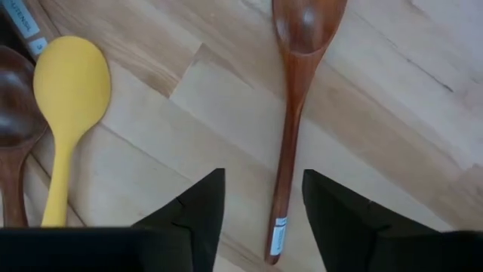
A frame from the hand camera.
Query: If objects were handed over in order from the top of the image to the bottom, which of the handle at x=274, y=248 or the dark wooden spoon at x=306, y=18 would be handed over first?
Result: the dark wooden spoon
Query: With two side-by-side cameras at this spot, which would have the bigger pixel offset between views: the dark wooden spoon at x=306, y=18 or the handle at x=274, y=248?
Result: the dark wooden spoon
